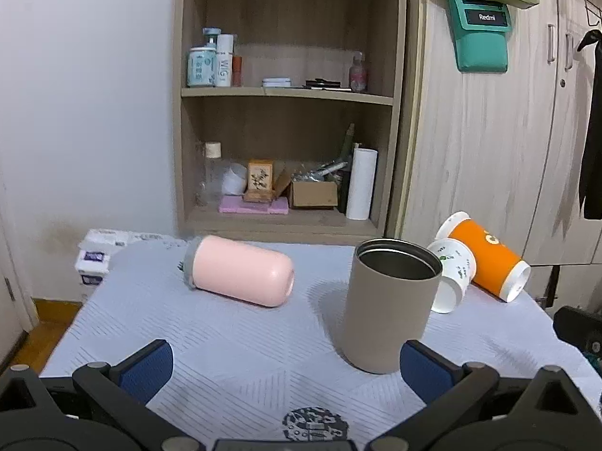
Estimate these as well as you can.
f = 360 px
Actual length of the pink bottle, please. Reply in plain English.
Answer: The physical length of the pink bottle comes to roughly 12.3 cm.
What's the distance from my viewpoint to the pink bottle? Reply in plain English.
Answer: In this image, the depth of the pink bottle is roughly 37.4 cm.
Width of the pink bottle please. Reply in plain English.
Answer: To grasp the pink bottle, the gripper must open about 6.2 cm.
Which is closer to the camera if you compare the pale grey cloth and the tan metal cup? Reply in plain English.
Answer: Depth-wise, of the pale grey cloth and the tan metal cup, the nearer is the tan metal cup.
